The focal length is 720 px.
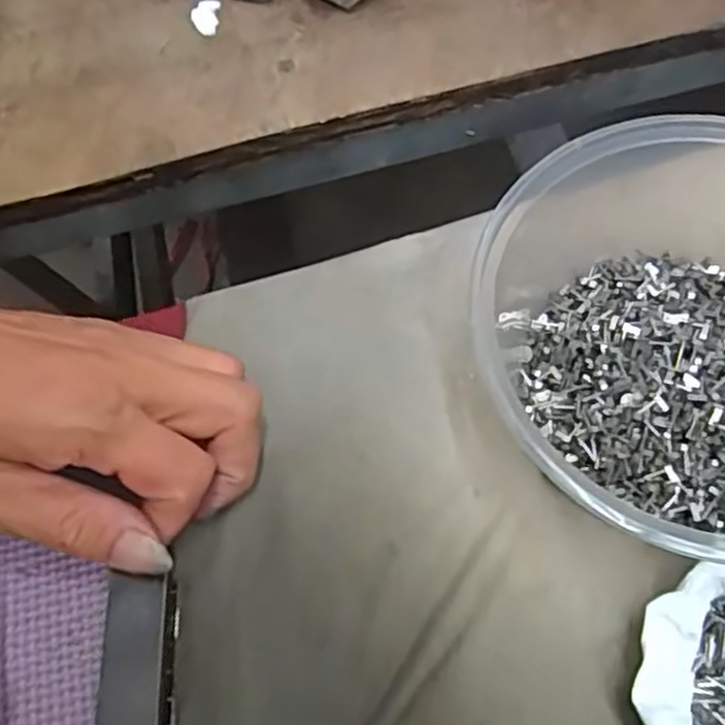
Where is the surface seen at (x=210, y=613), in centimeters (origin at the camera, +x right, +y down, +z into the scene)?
(-5.0, 8.3, 24.8)

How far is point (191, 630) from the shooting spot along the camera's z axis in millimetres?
246

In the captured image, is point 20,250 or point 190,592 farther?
point 20,250

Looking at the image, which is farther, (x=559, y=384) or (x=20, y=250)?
(x=20, y=250)

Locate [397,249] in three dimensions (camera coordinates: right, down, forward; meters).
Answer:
(0.016, -0.050, 0.314)

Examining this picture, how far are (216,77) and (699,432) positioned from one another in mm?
243

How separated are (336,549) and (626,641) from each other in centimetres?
10.0

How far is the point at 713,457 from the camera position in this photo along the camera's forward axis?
231mm

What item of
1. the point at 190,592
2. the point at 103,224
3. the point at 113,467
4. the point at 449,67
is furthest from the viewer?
the point at 103,224

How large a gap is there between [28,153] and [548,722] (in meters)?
0.292

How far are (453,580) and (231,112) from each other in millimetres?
206

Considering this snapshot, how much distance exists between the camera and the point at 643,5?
1.013 feet

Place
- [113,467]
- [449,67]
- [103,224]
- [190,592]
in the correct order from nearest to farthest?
1. [113,467]
2. [190,592]
3. [449,67]
4. [103,224]

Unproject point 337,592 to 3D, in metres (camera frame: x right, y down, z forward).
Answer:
(-0.008, 0.077, 0.247)

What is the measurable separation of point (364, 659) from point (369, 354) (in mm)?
108

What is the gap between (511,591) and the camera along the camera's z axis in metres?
0.237

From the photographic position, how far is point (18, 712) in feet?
0.812

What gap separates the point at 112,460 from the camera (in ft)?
0.710

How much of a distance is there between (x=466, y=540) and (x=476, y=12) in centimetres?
22.9

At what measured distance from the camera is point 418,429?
26.6 cm

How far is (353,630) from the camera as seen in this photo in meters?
0.241

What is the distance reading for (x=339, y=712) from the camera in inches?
9.08

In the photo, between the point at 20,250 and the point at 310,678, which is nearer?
the point at 310,678
